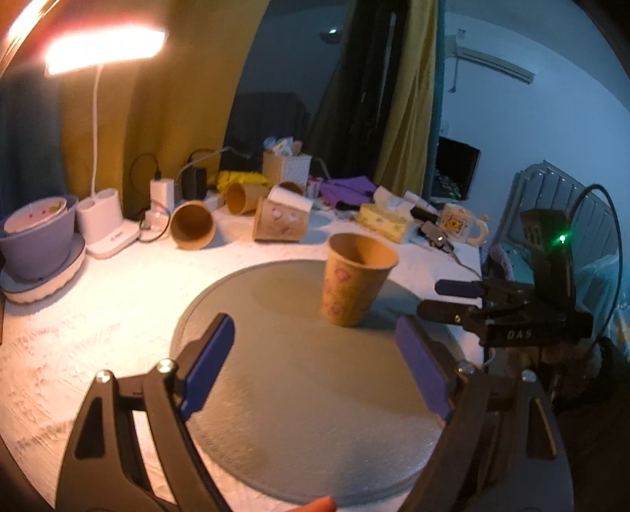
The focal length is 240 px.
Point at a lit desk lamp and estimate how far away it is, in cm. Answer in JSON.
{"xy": [106, 225], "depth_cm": 28.4}
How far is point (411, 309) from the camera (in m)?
0.30
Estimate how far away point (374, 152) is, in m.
1.16
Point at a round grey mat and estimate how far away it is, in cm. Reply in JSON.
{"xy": [299, 414], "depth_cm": 15.7}
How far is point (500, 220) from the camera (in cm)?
175.9
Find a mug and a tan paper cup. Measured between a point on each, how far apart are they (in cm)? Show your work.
Mug: at (461, 225), depth ≈ 54.1 cm
Tan paper cup: at (354, 280), depth ≈ 21.4 cm
Gap across the image ≈ 36.2 cm
Depth gap = 54.1 − 21.4 = 32.7 cm
Total distance = √(gap across the image² + depth gap²) = √(36.2² + 32.7²) = 48.8 cm
